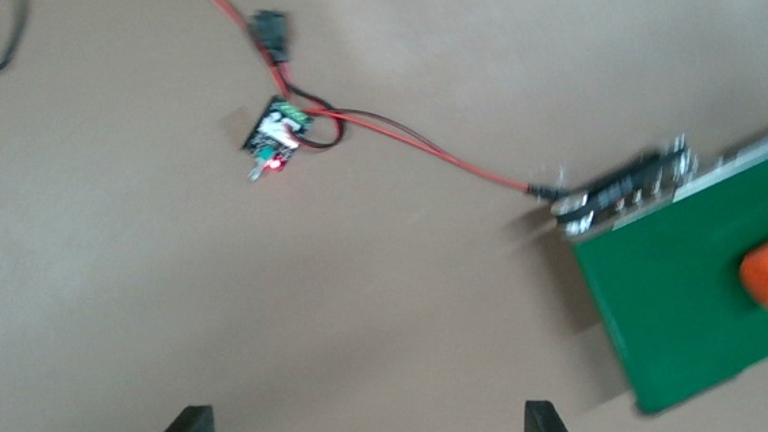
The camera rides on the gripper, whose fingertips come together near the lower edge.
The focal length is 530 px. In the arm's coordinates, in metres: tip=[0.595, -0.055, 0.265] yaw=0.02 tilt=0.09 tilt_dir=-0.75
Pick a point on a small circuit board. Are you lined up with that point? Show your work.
Small circuit board: at (277, 135)
Where the gripper would land: (371, 242)
Gap right in the picture ≈ -0.069 m
Gap up in the picture ≈ 0.087 m
Picture right, in the arm's axes = (cos(yaw), sin(yaw)) = (cos(0.02), sin(0.02)) = (1.000, 0.020)
Picture up, in the arm's axes = (-sin(yaw), cos(yaw)) = (-0.020, 1.000)
Move = gap right × picture right + gap up × picture up = -0.069 × (1.000, 0.020) + 0.087 × (-0.020, 1.000) = (-0.071, 0.086) m
Goal = tip + move = (0.595, -0.055) + (-0.071, 0.086) = (0.524, 0.031) m
Distance to move = √((-0.071)² + 0.086²) = 0.112 m
Lined up (within 0.02 m)? 0.112 ≥ 0.02, so no
